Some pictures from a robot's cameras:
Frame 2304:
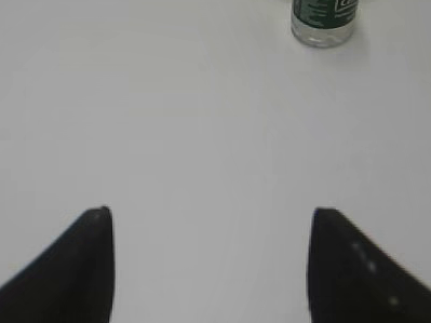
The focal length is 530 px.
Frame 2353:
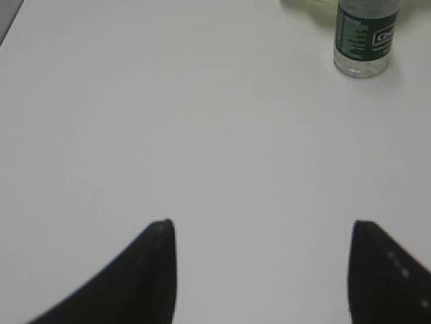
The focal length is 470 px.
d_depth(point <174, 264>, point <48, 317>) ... 39 mm
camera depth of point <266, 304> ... 353 mm
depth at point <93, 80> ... 527 mm
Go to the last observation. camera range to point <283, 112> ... 467 mm
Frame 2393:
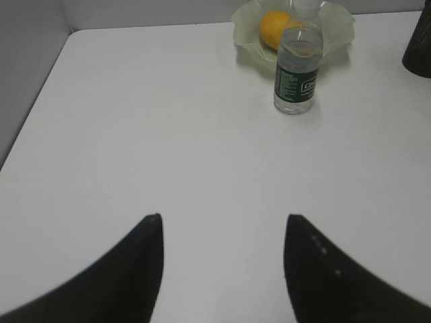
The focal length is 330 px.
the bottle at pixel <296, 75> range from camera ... 447 mm
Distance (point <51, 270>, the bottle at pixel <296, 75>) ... 377 mm
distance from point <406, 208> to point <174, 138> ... 306 mm
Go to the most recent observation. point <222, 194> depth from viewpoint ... 411 mm
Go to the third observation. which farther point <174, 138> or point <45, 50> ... point <45, 50>
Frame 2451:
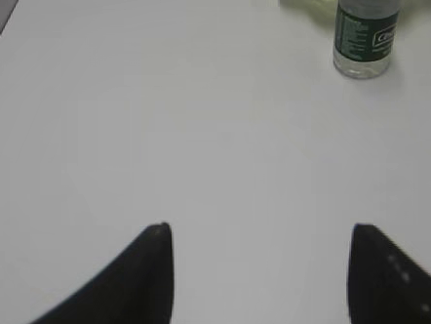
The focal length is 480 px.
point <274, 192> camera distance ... 412 mm
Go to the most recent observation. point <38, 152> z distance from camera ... 469 mm
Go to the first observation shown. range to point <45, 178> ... 417 mm
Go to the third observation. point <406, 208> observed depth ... 385 mm
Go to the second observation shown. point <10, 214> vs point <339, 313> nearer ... point <339, 313>
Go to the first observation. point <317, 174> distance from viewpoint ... 414 mm
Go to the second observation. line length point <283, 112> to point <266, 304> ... 193 mm
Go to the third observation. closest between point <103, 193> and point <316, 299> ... point <316, 299>
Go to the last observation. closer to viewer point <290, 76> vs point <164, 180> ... point <164, 180>
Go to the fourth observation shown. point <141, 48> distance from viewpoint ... 553 mm
